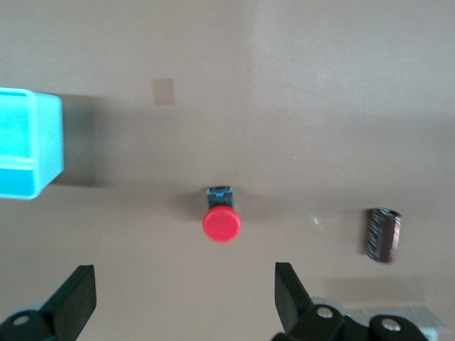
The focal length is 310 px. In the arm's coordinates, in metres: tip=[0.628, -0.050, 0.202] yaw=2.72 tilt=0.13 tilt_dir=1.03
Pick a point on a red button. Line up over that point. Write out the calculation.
Red button: pixel (221, 219)
Going straight down, the gripper lands at: (200, 169)
Error right in the image ≈ 0.023 m
Error up in the image ≈ -0.032 m
Image right, in the arm's axes = (cos(yaw), sin(yaw)) = (cos(2.72), sin(2.72)) = (-0.912, 0.409)
Image up, in the arm's axes = (-sin(yaw), cos(yaw)) = (-0.409, -0.912)
Move = error right * image right + error up * image up = 0.023 * (-0.912, 0.409) + (-0.032) * (-0.409, -0.912) = (-0.008, 0.039) m
New position = tip + move = (0.628, -0.050) + (-0.008, 0.039) = (0.620, -0.011) m
Length of the move = sqrt((-0.008)^2 + 0.039^2) = 0.040 m
Lined up before the move (within 0.02 m)? 0.040 >= 0.02, so no
